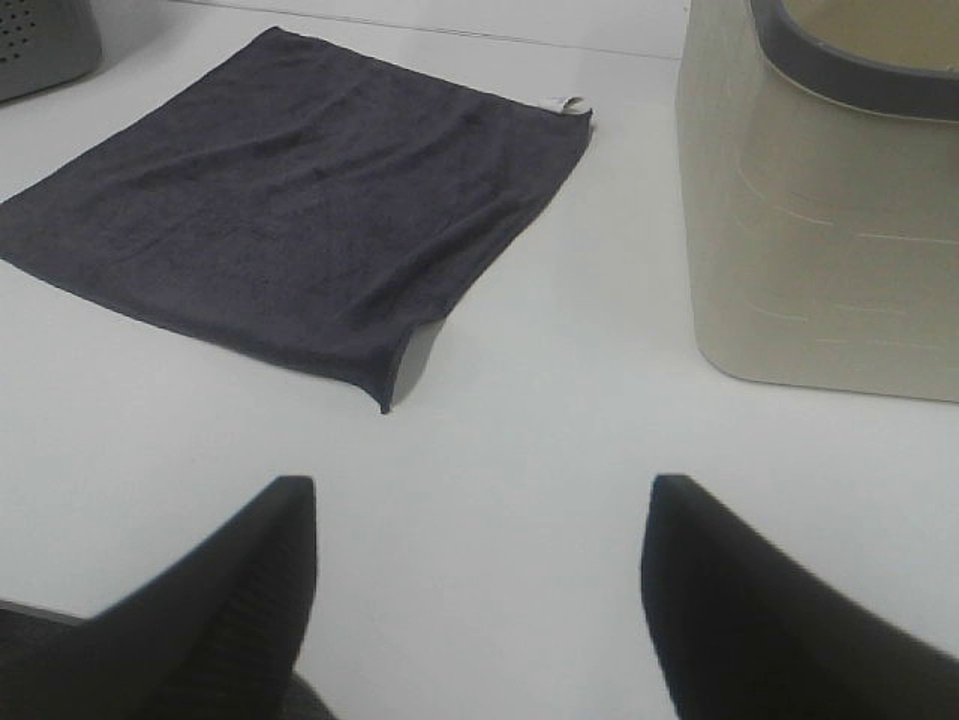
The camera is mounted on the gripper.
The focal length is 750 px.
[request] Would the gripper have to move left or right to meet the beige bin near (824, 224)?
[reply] right
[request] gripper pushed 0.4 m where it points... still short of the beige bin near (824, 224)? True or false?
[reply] False
